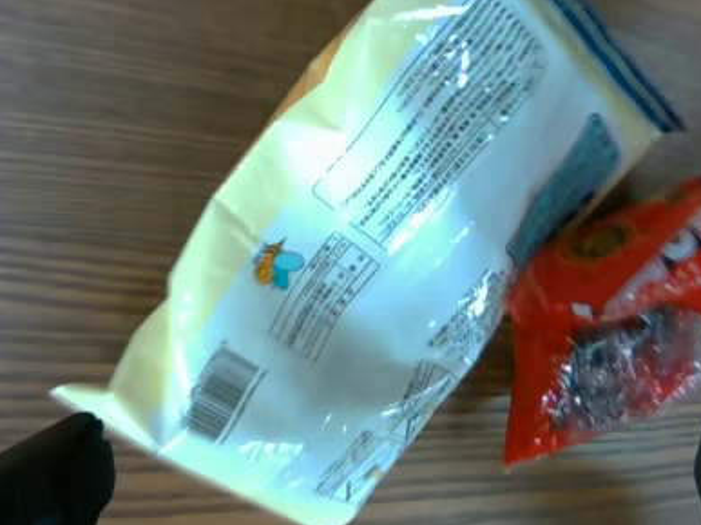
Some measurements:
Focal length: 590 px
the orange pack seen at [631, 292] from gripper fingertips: 0.138 meters
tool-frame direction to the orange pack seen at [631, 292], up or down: down
